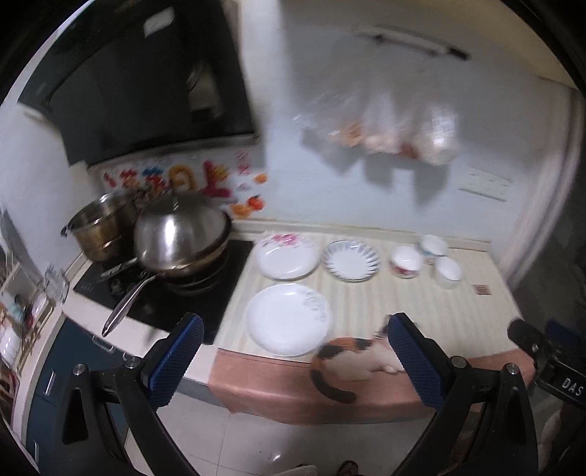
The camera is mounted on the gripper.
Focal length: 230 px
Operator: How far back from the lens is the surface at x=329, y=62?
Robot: 443 millimetres
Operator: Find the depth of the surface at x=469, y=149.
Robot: 519 millimetres
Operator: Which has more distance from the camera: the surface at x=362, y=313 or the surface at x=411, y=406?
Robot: The surface at x=362, y=313
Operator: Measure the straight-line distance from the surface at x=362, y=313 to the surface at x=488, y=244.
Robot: 728 millimetres
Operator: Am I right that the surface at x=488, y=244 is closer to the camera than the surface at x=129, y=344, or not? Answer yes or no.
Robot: No
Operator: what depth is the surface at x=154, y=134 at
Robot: 406 millimetres
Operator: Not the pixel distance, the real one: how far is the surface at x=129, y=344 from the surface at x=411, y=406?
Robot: 736 millimetres
